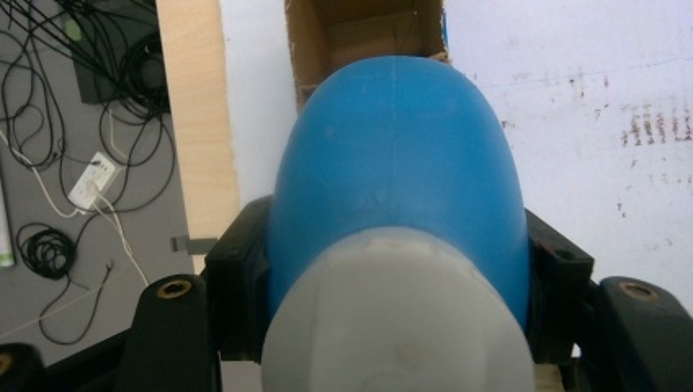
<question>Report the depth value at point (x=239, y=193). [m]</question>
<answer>0.432 meters</answer>
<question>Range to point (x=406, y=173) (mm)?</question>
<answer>75 millimeters</answer>
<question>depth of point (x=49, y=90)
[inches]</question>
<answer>47.4 inches</answer>
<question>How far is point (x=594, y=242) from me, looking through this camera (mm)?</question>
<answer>367 millimeters</answer>
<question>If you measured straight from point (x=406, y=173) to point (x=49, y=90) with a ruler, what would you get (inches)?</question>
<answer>61.8 inches</answer>
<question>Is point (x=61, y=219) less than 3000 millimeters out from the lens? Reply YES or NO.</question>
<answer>YES</answer>
